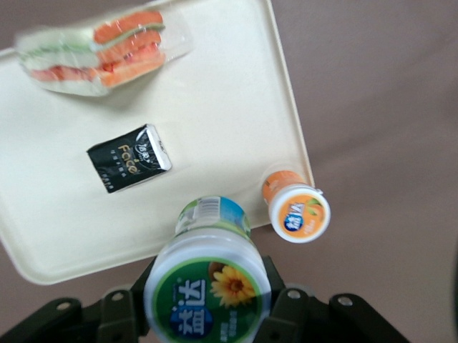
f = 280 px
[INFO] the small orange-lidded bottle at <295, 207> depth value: 25.3cm
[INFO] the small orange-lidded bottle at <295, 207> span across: 5.2cm
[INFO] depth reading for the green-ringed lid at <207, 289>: 11.5cm
